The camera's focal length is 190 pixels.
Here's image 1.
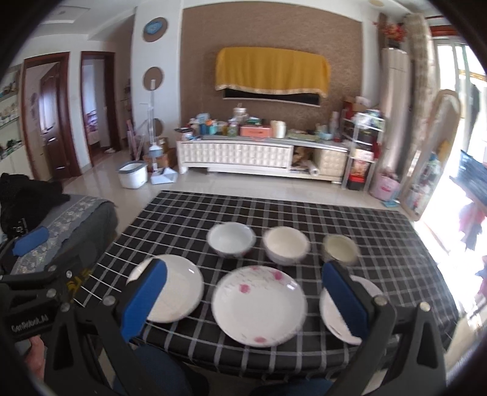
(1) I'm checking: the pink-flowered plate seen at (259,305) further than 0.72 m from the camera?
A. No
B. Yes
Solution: A. No
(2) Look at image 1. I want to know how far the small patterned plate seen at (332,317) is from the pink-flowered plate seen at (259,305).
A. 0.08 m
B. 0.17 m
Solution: B. 0.17 m
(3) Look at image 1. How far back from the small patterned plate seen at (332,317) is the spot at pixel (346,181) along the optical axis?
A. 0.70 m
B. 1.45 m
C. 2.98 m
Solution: B. 1.45 m
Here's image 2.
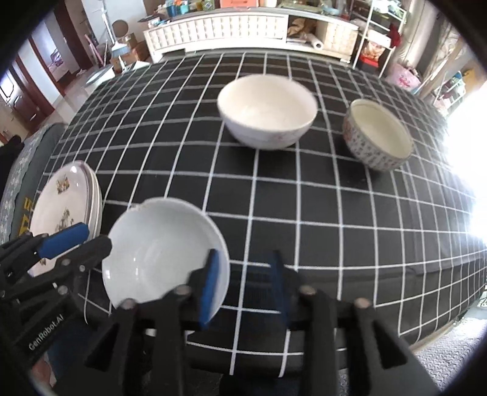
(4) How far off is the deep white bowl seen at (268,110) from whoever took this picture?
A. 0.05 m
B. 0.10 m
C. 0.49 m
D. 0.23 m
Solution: D. 0.23 m
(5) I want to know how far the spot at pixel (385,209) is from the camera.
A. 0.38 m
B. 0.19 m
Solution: B. 0.19 m
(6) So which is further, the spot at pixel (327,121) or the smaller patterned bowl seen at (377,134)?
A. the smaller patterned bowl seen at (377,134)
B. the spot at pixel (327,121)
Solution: B. the spot at pixel (327,121)
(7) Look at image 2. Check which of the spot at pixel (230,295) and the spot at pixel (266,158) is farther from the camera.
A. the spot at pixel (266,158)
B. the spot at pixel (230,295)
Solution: A. the spot at pixel (266,158)
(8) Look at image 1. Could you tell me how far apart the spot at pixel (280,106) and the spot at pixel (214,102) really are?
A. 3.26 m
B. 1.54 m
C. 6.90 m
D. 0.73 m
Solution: D. 0.73 m
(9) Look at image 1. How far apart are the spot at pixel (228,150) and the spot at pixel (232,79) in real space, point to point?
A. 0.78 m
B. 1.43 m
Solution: A. 0.78 m
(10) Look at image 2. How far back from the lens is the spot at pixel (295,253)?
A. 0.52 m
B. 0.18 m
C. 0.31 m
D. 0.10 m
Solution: B. 0.18 m
